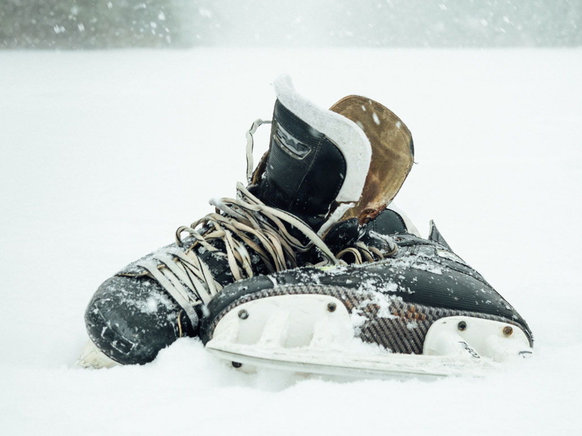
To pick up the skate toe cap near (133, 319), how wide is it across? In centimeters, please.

Approximately 9.7 centimeters.

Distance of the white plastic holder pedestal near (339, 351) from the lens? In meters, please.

Approximately 0.767 meters.

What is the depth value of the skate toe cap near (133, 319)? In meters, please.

Approximately 0.822 meters.

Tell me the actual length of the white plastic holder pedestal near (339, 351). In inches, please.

Approximately 11.5 inches.

